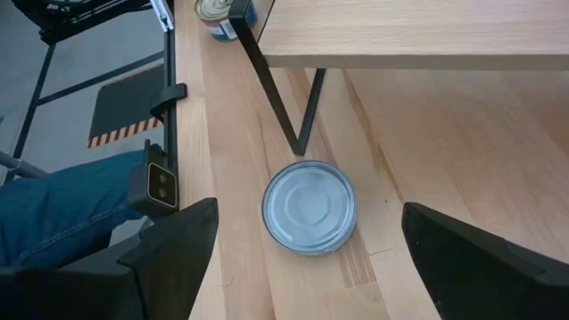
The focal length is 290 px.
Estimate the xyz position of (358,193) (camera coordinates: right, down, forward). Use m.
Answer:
(0.072, 0.033, 0.280)

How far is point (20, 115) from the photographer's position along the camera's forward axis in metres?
2.038

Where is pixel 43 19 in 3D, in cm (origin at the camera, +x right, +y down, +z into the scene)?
(-44.7, -26.1, 53.3)

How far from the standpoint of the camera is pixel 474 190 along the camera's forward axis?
0.830 feet

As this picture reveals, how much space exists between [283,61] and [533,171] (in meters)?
0.238

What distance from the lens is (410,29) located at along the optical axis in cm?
16.3

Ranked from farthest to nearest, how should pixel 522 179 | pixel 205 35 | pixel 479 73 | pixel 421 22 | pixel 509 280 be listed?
pixel 205 35, pixel 479 73, pixel 522 179, pixel 421 22, pixel 509 280

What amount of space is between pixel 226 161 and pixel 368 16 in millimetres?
221

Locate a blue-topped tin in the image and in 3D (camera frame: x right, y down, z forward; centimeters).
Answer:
[309, 207], at (2.2, 4.1, 25.2)

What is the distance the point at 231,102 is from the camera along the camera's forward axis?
376mm

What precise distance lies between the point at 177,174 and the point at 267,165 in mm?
115

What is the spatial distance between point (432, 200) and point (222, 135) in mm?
241

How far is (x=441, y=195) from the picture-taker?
25.9 centimetres

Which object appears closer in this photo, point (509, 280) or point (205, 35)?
point (509, 280)

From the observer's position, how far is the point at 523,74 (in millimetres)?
287

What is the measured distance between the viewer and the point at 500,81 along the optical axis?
0.952ft

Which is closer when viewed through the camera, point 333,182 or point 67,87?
point 333,182

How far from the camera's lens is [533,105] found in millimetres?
271
